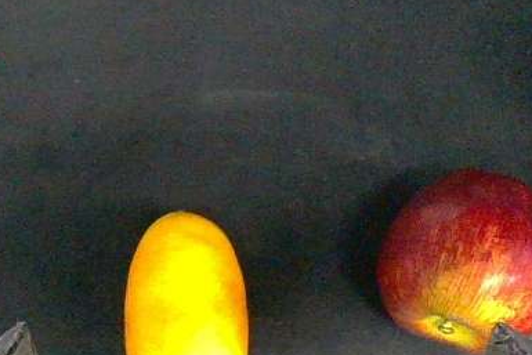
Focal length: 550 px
Figure out if the end effector must move up or down in its own image frame to point at the mango at (187, 344).
(A) up
(B) down

B

How far must I push the gripper forward so the fingertips line up with the mango at (187, 344)?
(A) 8.9 cm
(B) 4.4 cm
(C) 18.0 cm

A

side-to-side offset of the mango at (187, 344) from fingertips
Measure in cm.

left: 1.6 cm

Would the gripper have to move left or right to meet the red apple at (470, 256)?
(A) right
(B) left

A

